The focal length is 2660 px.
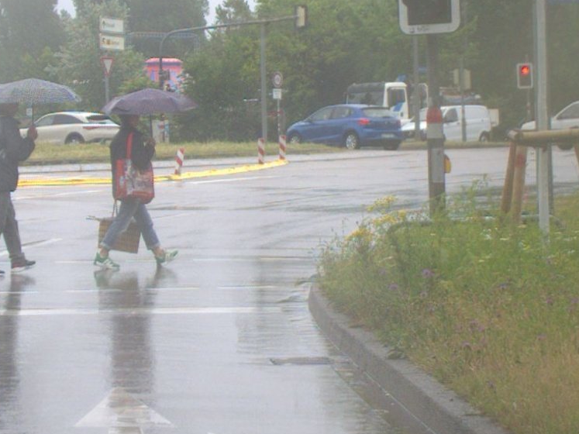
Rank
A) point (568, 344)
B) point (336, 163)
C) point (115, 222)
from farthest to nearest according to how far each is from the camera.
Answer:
point (336, 163)
point (115, 222)
point (568, 344)

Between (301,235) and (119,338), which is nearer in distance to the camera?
(119,338)

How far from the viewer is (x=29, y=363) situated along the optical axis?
80.0ft

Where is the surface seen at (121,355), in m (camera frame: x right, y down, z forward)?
(-1.60, 1.31, 25.31)

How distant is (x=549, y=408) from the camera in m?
11.8

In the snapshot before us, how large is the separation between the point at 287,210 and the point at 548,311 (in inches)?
1885

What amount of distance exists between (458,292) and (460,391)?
228cm

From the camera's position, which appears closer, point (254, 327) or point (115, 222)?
point (115, 222)

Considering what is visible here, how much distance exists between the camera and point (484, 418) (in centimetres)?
1240

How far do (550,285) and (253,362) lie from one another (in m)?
47.5

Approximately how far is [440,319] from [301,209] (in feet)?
130

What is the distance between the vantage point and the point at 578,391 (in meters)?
12.3

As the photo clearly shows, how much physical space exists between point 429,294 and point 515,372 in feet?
10.4

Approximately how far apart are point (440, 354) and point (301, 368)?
4780 centimetres

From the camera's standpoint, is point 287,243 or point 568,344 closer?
point 568,344

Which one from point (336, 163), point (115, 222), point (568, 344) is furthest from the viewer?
point (336, 163)

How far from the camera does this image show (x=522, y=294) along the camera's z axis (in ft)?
51.9

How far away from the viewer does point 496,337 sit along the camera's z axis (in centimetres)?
1382

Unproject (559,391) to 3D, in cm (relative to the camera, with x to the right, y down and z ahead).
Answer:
(124, 80, 1230)

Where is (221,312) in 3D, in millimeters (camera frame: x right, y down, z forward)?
(-1607, 2251, 62723)

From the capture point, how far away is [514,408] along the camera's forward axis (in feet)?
39.7

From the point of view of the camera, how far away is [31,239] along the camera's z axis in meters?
24.5

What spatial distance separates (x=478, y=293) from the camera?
16316 mm
